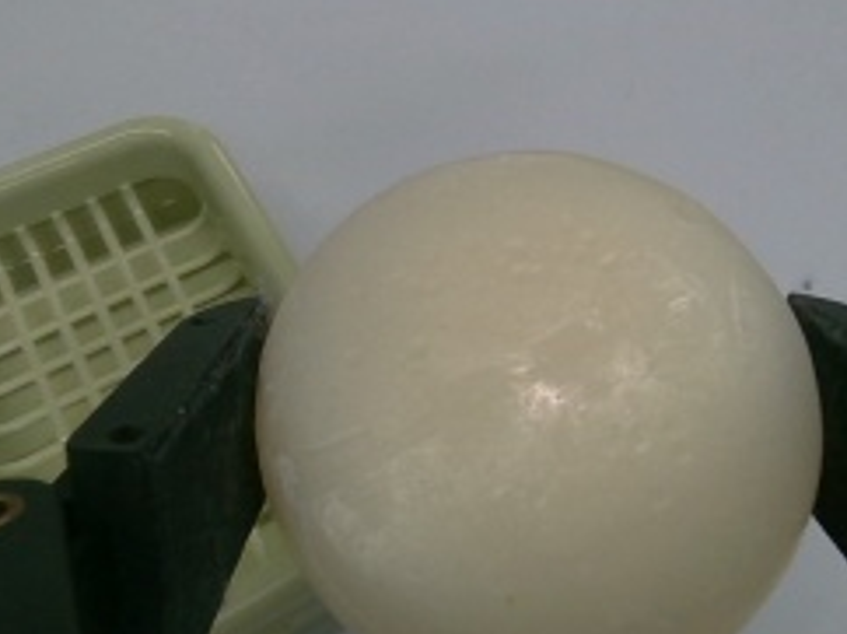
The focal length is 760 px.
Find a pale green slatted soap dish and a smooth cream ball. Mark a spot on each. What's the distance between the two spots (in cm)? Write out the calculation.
Pale green slatted soap dish: pixel (33, 274), depth ≈ 18.5 cm
Smooth cream ball: pixel (537, 397), depth ≈ 7.4 cm
Offset across the image ≈ 11.1 cm
Depth offset = 18.5 - 7.4 = 11.1 cm
Total distance = √(offset across the image² + depth offset²) = √(11.1² + 11.1²) = 15.7 cm
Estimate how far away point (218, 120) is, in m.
0.233
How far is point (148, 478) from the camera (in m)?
0.065
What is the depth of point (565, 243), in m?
0.082
